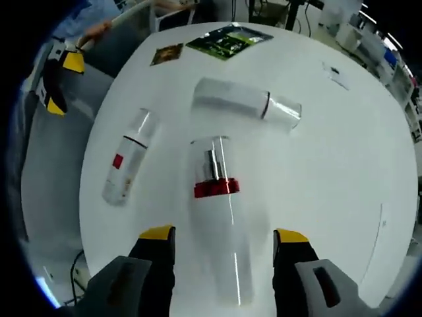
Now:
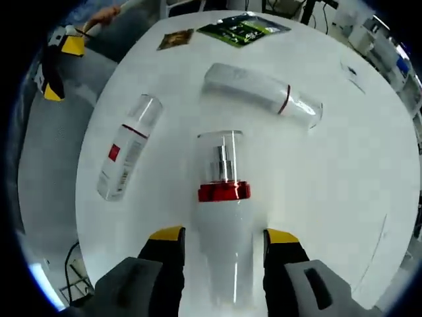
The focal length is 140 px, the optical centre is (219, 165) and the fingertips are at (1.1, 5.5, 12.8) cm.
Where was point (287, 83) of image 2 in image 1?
[267, 91]
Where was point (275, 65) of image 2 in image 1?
[259, 74]
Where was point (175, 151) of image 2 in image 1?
[172, 158]
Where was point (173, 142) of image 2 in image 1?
[170, 150]
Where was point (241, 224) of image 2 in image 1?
[233, 217]
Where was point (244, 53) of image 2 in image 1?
[229, 65]
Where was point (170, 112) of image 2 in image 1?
[166, 124]
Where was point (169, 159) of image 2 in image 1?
[167, 165]
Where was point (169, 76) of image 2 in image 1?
[163, 91]
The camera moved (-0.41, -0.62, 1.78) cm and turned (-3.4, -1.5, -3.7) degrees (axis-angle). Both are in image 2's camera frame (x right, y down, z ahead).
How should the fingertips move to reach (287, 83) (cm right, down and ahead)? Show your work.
In image 1: (267, 91)
Lens distortion: too large to triangulate
Estimated depth ≈ 13.6 cm
Right of the camera ≈ 8.3 cm
Down from the camera ≈ -10.1 cm
From the fingertips = (right, down, depth) - fingertips = (8.3, -10.1, 13.6) - (1.1, 5.5, 12.8) = (7.2, -15.6, 0.8) cm
If I closed now, would that point be between the fingertips? no
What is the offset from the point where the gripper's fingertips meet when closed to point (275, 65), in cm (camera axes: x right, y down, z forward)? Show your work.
In image 1: (259, 74)
Lens distortion: too large to triangulate
Estimated depth ≈ 14.0 cm
Right of the camera ≈ 7.5 cm
Down from the camera ≈ -13.3 cm
From the fingertips = (right, down, depth) - fingertips = (7.5, -13.3, 14.0) - (1.1, 5.5, 12.8) = (6.4, -18.8, 1.2) cm
If I closed now, would that point be between the fingertips? no
